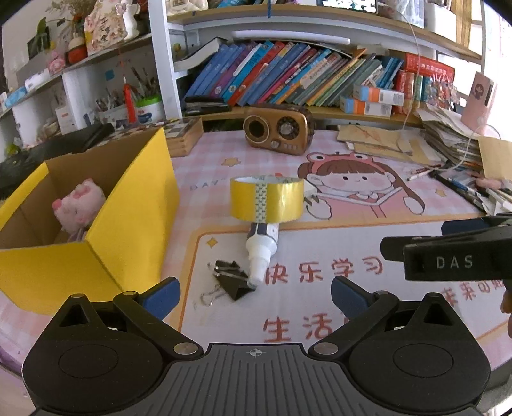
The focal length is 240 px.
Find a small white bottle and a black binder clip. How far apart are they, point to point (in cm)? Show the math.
Small white bottle: pixel (261, 248), depth ≈ 23.4 cm
Black binder clip: pixel (231, 279), depth ≈ 22.1 cm
Difference in the image plane ≈ 4.0 cm
Depth difference = 23.4 - 22.1 = 1.3 cm
Total distance = √(difference in the image plane² + depth difference²) = √(4.0² + 1.3²) = 4.2 cm
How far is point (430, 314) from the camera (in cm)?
7.0
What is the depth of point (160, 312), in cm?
10.7
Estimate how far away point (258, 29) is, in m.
0.527
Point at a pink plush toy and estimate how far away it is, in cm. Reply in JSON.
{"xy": [78, 205], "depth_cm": 23.6}
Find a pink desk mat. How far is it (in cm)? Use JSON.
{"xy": [320, 243], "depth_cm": 27.1}
